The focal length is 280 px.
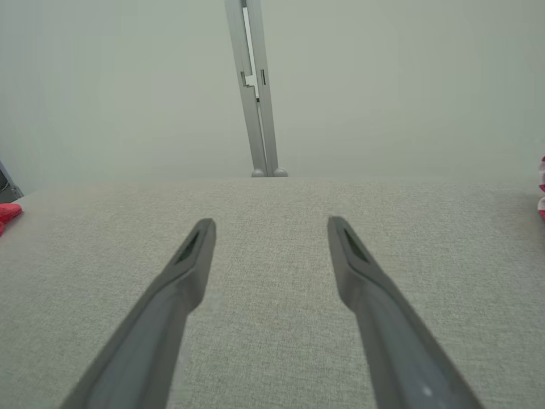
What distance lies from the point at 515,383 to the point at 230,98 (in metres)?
0.73

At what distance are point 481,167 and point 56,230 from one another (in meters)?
0.90

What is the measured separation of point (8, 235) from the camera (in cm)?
39.5

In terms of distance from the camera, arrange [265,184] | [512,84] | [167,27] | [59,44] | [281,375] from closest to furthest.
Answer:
[281,375] < [265,184] < [512,84] < [167,27] < [59,44]

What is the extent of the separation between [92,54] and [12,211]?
1.720ft

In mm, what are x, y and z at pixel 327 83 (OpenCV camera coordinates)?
(132, -289, 669)

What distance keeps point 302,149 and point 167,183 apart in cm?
40.6

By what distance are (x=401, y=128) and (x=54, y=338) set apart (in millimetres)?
748

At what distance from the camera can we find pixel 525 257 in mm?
254

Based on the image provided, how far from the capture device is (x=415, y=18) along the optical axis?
0.57m

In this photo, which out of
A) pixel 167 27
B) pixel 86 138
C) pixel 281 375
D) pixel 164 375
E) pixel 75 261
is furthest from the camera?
pixel 86 138

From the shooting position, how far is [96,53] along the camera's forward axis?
2.395 ft

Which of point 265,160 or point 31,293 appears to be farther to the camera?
point 265,160

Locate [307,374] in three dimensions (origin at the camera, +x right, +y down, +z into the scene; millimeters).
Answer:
(23, 114, 188)

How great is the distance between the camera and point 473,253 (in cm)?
26.4

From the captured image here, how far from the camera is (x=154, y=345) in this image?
0.205 feet

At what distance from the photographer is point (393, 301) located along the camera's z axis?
0.239 feet

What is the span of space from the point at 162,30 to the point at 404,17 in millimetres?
557

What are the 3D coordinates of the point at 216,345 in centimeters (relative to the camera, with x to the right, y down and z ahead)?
(-4.3, 10.8, 21.3)

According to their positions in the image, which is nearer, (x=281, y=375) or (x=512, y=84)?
(x=281, y=375)

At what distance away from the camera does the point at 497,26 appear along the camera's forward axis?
55.5cm

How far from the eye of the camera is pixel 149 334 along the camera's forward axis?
6.4cm
